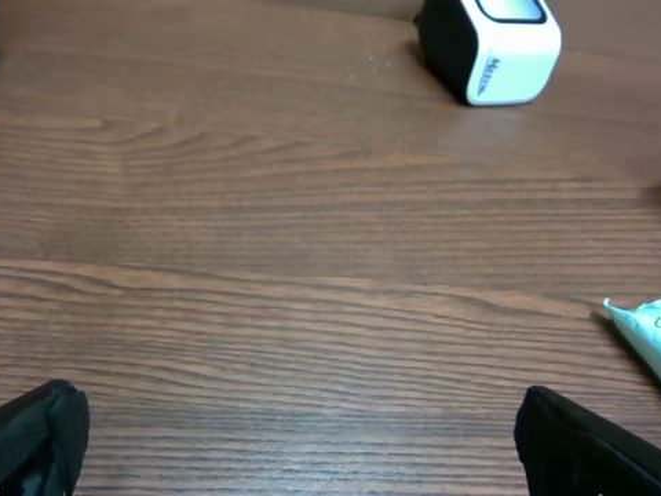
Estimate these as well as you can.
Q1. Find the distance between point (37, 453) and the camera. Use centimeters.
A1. roughly 7.8cm

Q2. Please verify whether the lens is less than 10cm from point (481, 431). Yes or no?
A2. no

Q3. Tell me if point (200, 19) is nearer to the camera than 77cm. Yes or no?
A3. yes

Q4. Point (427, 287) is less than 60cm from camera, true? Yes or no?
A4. yes

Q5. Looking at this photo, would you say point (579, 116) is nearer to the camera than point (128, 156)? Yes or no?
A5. no

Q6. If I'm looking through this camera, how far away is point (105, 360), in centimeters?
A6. roughly 18.3cm

